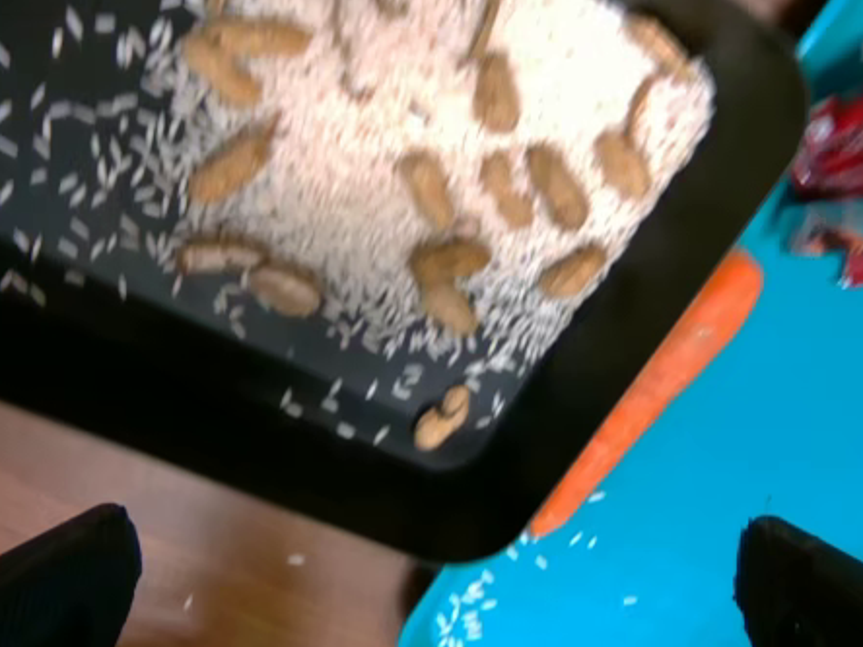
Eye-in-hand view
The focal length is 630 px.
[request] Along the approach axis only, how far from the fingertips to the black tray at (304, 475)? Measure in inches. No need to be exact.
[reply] 4 inches
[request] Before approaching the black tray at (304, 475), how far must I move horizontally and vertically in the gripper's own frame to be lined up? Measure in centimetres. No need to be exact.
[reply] left by 5 centimetres, down by 8 centimetres
